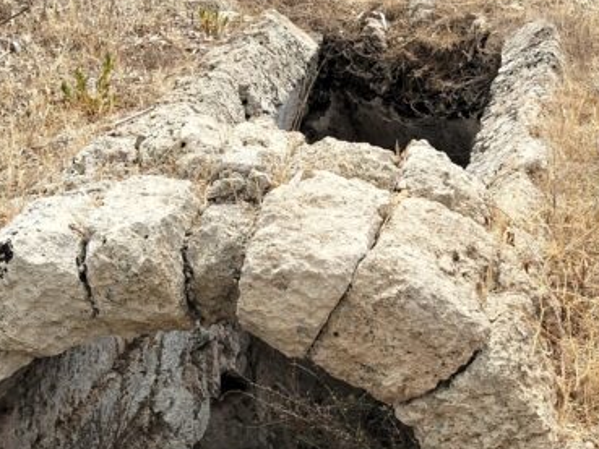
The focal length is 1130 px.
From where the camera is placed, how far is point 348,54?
24.3 feet

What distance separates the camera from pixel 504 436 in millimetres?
3805

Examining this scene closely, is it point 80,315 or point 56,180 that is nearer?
point 80,315

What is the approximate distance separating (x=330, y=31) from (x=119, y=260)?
397 cm

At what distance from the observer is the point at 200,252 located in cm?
386

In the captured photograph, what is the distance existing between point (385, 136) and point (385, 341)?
4.15 m

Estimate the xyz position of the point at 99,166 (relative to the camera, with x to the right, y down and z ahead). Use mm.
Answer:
(-723, -212, 4378)

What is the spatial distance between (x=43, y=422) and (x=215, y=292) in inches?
64.1

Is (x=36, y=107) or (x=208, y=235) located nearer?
(x=208, y=235)

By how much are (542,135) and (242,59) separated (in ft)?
5.53

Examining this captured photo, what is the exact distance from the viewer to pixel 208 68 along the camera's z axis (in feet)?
19.9

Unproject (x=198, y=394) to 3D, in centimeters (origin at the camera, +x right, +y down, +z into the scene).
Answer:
(-54, 95, 640)

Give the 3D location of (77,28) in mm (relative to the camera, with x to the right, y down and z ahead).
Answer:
(-1182, -1062, 6491)

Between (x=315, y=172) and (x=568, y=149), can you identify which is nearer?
(x=315, y=172)

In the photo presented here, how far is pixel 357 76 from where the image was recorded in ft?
24.4

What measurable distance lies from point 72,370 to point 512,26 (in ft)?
12.0

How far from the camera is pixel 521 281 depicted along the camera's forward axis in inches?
164

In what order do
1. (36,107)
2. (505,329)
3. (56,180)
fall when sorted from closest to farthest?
(505,329)
(56,180)
(36,107)

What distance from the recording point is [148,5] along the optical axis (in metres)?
7.04

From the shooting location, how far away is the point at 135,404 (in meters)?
5.80

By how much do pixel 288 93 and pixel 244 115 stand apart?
705 millimetres

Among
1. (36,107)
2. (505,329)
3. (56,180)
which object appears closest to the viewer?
(505,329)

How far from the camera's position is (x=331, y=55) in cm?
746
